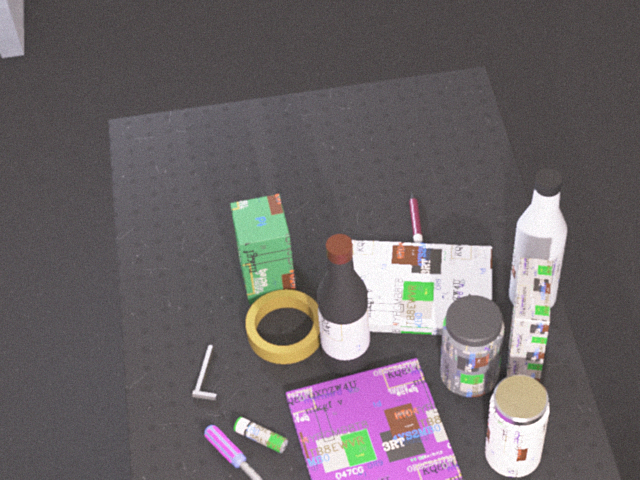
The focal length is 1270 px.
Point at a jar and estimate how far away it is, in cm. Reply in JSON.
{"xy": [471, 345], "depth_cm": 146.4}
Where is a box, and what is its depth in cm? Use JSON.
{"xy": [530, 318], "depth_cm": 140.9}
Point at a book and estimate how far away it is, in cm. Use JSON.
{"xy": [419, 282], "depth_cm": 164.8}
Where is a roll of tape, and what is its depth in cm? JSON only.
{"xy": [276, 303], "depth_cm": 164.2}
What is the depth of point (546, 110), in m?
2.70
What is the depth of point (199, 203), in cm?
176.8
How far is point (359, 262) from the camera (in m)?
1.67
